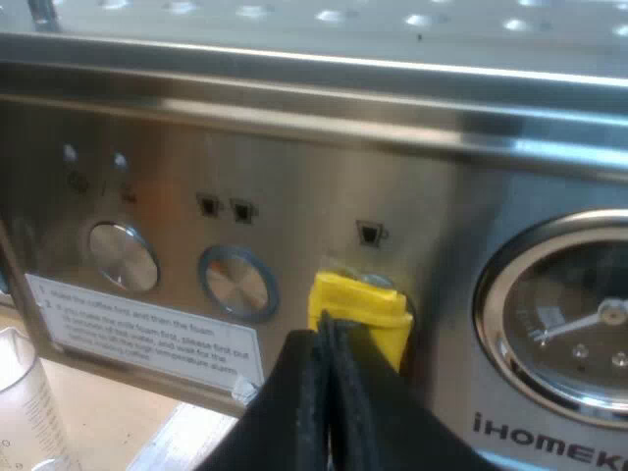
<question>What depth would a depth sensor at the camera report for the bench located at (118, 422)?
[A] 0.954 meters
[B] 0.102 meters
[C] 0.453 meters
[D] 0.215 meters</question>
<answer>[C] 0.453 meters</answer>
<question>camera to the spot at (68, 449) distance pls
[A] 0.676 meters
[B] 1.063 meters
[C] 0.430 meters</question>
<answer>[C] 0.430 meters</answer>
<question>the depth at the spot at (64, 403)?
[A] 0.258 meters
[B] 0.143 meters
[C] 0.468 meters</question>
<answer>[C] 0.468 meters</answer>
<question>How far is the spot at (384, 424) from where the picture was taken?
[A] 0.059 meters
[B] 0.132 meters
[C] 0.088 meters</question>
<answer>[C] 0.088 meters</answer>
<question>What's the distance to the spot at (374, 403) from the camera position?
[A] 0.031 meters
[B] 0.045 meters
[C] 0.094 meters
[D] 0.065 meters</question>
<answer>[C] 0.094 meters</answer>
